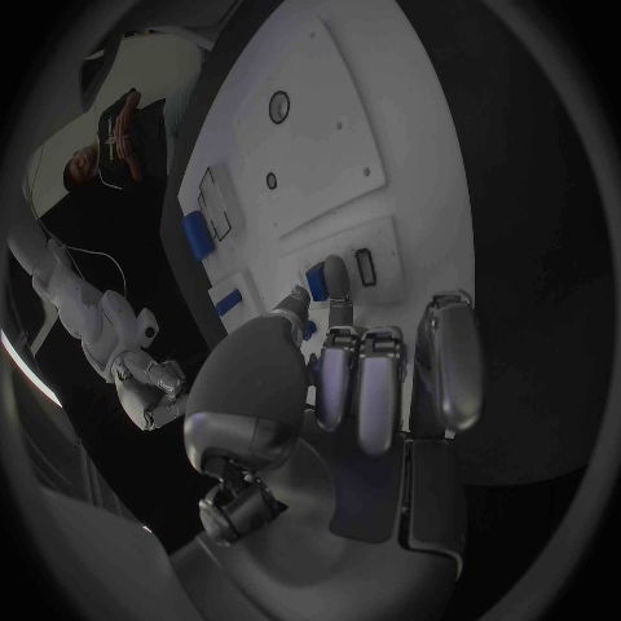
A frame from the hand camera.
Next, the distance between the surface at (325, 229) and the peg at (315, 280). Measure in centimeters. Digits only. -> 4
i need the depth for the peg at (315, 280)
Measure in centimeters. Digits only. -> 14
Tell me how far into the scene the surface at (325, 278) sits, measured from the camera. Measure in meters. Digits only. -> 0.13
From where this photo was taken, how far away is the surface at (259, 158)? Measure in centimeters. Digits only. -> 13
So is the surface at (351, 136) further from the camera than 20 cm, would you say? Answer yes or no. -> No
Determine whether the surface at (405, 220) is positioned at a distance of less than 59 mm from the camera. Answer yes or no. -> No
